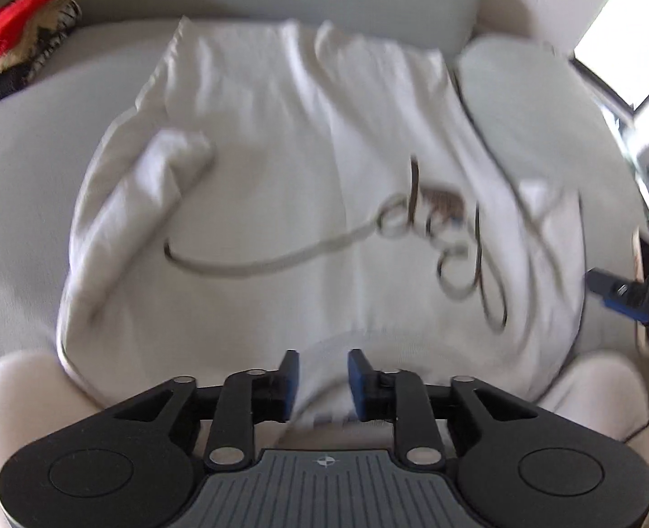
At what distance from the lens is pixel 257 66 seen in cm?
34.4

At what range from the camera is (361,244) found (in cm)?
23.4

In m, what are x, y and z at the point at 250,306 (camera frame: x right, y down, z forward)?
(-0.044, 0.025, 0.191)

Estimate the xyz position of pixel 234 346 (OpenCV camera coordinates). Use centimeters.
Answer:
(-5.1, 4.6, 17.6)

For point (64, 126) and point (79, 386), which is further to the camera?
point (64, 126)

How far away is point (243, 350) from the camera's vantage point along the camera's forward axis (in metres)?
0.176

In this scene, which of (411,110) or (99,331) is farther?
(411,110)

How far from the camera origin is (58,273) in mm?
165

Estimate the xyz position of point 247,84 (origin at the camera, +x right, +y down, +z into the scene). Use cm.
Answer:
(-8.6, -19.9, 32.2)

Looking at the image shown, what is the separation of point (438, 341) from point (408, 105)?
11.80 inches

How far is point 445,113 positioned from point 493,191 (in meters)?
0.139

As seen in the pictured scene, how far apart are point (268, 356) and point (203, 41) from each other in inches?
16.53

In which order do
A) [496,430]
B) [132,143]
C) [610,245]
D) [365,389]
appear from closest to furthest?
[496,430] < [365,389] < [132,143] < [610,245]

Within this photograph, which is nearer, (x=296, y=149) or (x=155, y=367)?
(x=155, y=367)

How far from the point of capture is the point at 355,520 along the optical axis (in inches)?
1.62

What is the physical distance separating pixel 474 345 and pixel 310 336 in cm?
11.4

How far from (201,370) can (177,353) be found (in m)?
0.017

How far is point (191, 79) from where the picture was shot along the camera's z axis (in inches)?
12.20

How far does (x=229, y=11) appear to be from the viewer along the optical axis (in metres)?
0.427

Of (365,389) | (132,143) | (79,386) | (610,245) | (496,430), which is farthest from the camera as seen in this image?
(610,245)

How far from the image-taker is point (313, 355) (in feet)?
0.598

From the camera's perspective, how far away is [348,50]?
0.410 m

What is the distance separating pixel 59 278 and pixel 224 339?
12.2cm
